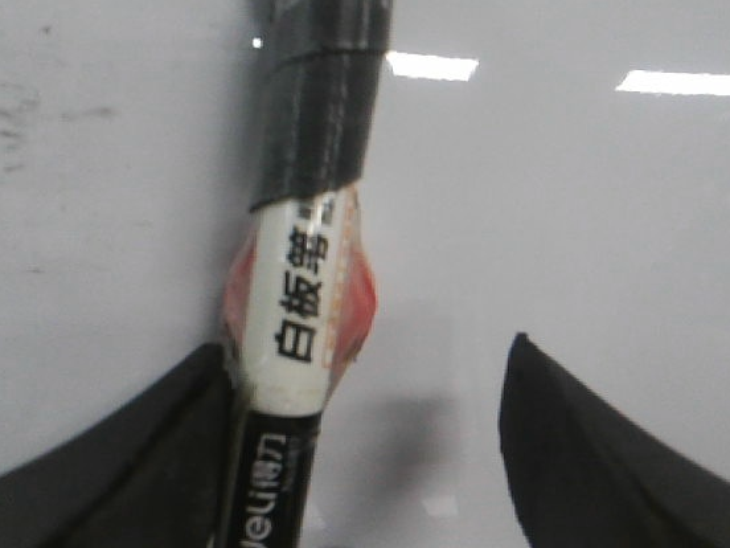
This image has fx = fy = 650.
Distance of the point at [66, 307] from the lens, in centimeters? Its depth is about 12.6 cm.
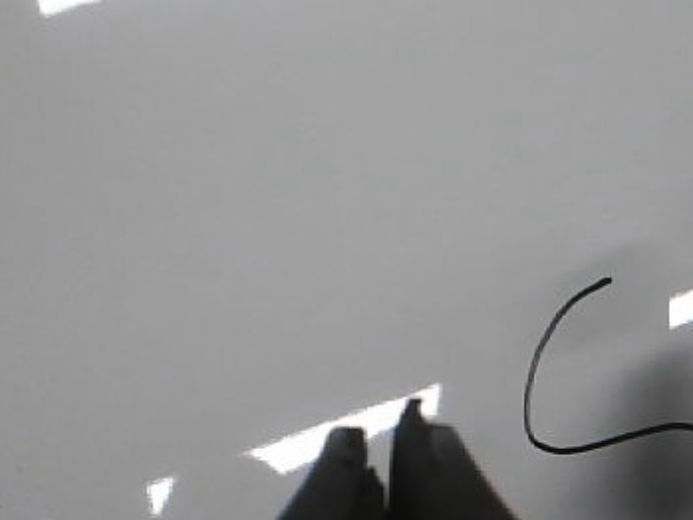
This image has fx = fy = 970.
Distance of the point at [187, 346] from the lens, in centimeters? Its depth is about 42.2 cm.
